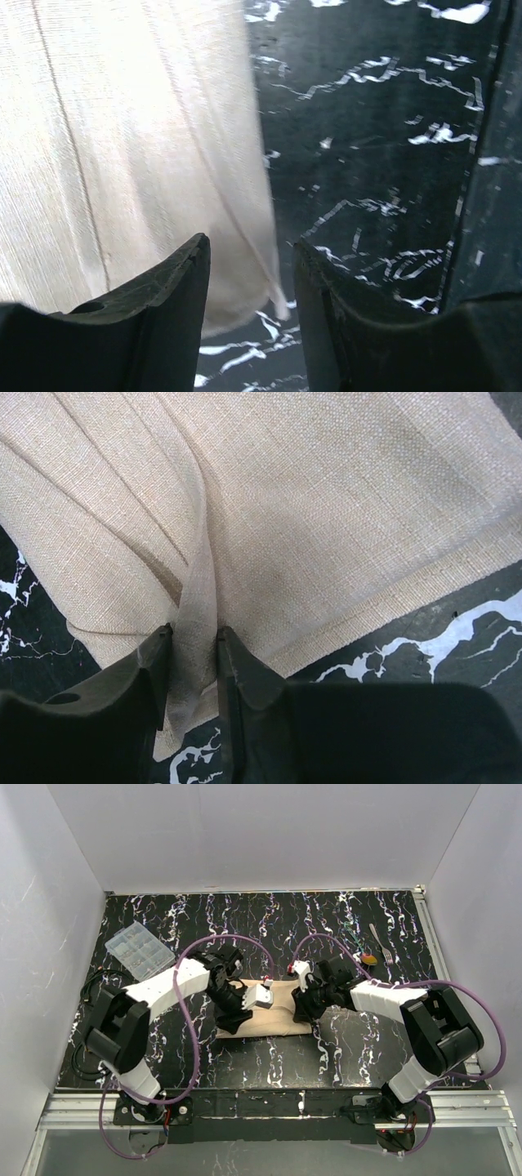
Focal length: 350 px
Prompt: my fingertips and the napkin at x=354, y=498, less than 0.04 m apart? (yes/no)
Response: no

